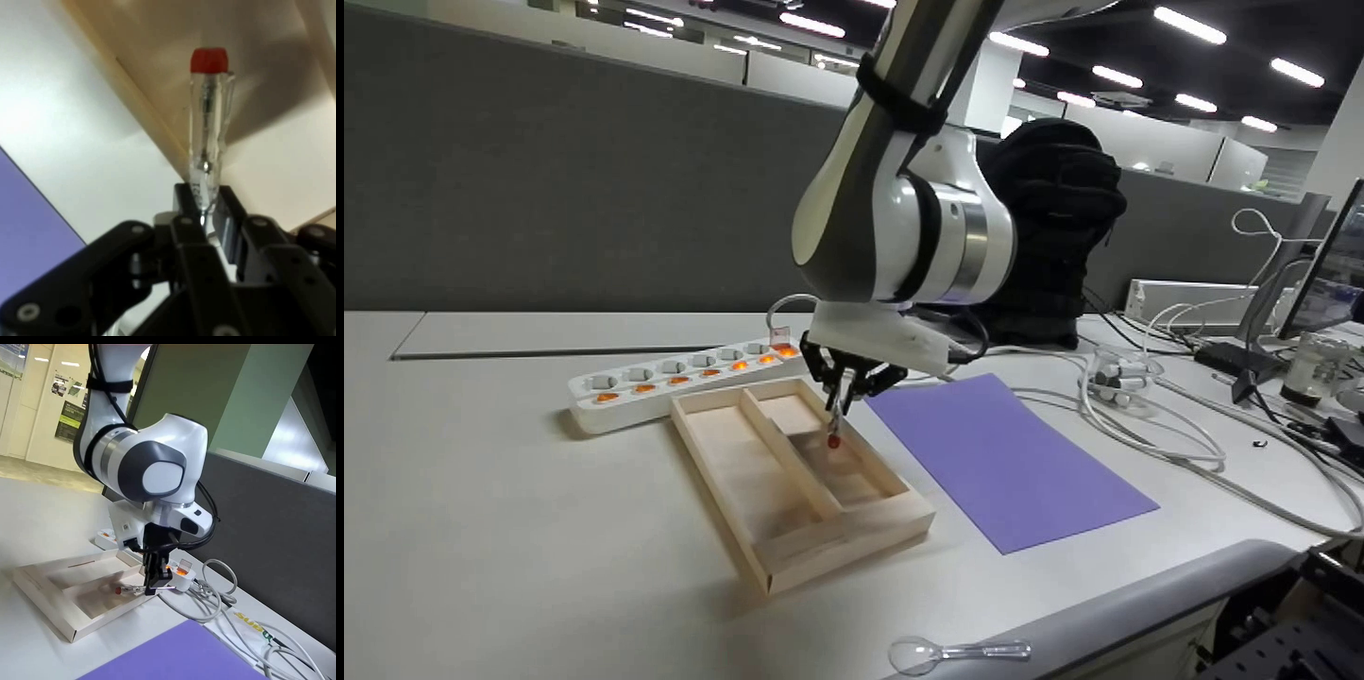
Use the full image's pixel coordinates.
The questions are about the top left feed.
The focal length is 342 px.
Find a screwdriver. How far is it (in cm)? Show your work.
Position in the image: (208, 122)
Edges: (211, 210), (212, 47)
Span in pixels = √((212 − 211)² + (210 − 47)²) = 163 px
True span ≈ 7.2 cm
Distance = focal length × true span ÷ span in pixels = 342 × 7.2 ÷ 163 = 15.1 cm
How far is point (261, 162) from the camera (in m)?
0.199
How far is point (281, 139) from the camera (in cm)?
19.3
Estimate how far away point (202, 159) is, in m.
0.156
